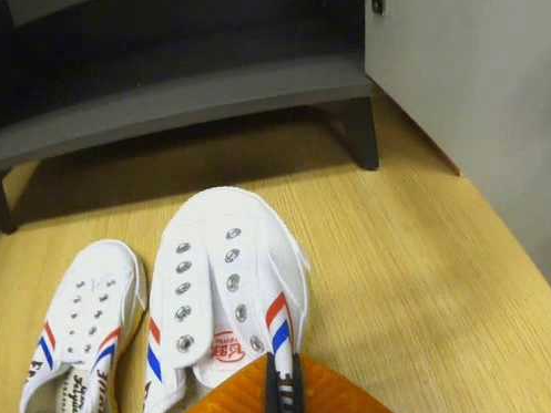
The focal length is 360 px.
<question>Which one is closer up, the wooden floor @ x=455, y=272 or the spot at x=404, y=52?</question>
<answer>the spot at x=404, y=52</answer>
<question>How far apart, point to point, are the wooden floor @ x=455, y=272 and the spot at x=102, y=295?</question>
<answer>11.4 inches</answer>
<question>What's the range from the camera to the spot at x=102, y=295?</question>
<answer>9.6 inches</answer>
